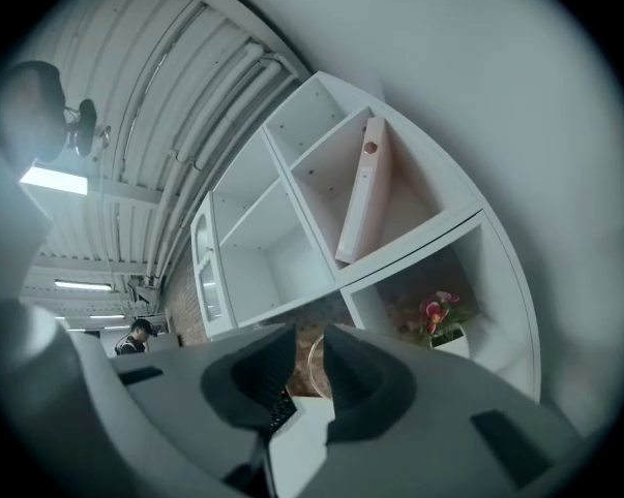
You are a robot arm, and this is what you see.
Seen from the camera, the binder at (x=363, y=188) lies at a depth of 27.7 centimetres.
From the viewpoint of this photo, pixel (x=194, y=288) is 145.0 centimetres away.
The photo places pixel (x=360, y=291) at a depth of 33.1 centimetres.
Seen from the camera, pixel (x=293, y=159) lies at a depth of 48.7 centimetres.
